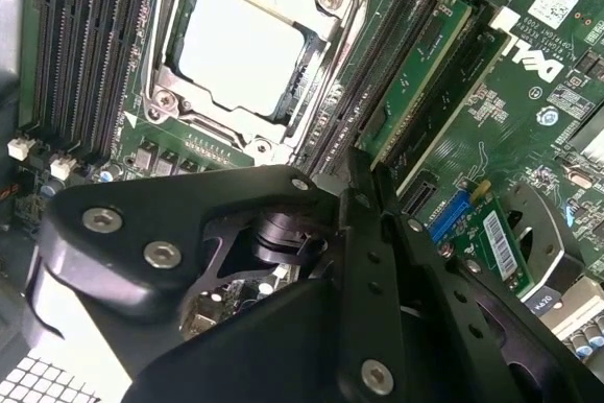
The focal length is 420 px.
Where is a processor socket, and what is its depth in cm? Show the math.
Location: (265, 23)
Edge pixels: (169, 20), (340, 67)
Size in the image = √((340 - 169)² + (67 - 20)²) = 177 px
Real size ≈ 7.0 cm
Depth = focal length · real size / size in the image = 420 · 7.0 / 177 = 16.6 cm
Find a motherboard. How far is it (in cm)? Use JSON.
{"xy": [499, 75], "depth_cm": 16.2}
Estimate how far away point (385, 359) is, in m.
0.069
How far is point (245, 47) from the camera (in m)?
0.161
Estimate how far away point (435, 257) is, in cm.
11.6
